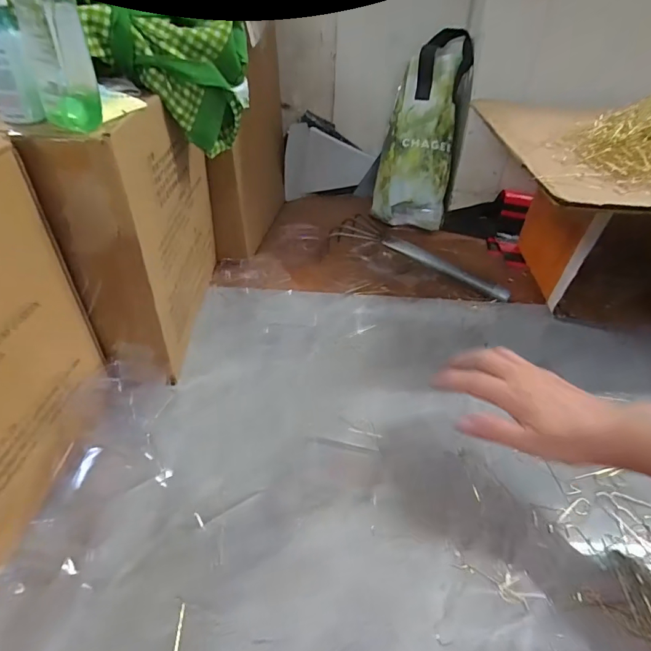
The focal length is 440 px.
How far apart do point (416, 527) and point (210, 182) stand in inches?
20.67

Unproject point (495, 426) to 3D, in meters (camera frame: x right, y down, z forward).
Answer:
(0.136, 0.080, 0.355)

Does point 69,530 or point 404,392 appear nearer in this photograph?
point 69,530

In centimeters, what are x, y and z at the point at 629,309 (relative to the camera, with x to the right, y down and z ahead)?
(43.6, -2.3, 63.9)

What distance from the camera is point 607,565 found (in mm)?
359

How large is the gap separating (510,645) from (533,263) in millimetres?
583

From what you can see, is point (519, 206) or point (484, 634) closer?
point (484, 634)

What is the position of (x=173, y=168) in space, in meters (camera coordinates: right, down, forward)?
(-0.164, -0.169, 0.478)

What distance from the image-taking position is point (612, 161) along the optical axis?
0.501 m

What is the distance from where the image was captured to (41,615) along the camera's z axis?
325 mm

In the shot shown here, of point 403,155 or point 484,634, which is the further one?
point 403,155

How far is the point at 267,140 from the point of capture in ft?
2.563

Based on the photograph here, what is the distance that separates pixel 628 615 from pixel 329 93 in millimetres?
909

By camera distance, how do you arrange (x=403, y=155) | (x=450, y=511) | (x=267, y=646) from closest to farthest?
(x=267, y=646) < (x=450, y=511) < (x=403, y=155)

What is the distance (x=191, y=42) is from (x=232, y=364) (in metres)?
0.335

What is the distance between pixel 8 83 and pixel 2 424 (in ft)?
0.839

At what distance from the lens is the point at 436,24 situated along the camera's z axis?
787mm

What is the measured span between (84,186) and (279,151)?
0.560 meters

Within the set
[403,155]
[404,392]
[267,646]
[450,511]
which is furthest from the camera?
[403,155]

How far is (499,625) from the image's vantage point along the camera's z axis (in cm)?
32.7

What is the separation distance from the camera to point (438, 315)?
0.625 metres

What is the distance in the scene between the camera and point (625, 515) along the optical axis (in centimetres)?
39.7

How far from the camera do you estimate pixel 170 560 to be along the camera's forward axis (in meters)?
0.359
